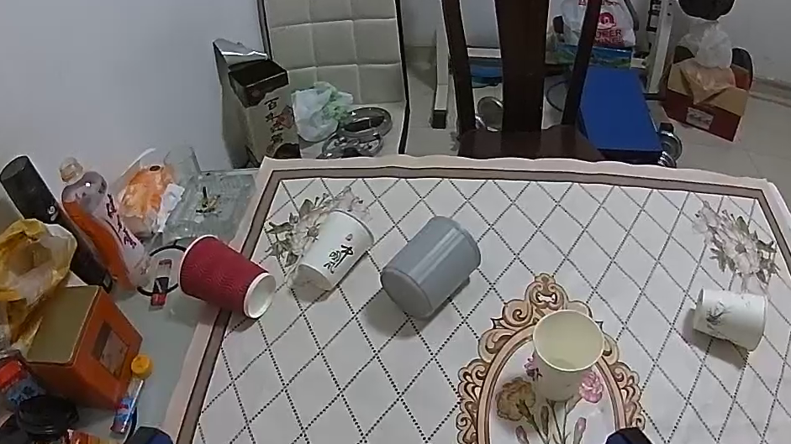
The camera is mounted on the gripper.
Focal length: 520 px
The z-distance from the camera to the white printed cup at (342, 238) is 65.7 cm.
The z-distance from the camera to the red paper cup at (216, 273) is 62.7 cm.
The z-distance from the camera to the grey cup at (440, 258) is 60.4 cm.
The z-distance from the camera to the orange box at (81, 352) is 52.1 cm.
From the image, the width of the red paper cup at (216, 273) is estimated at 7.3 cm.
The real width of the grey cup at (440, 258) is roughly 8.2 cm.
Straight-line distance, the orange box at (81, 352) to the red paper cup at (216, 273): 20.0 cm.
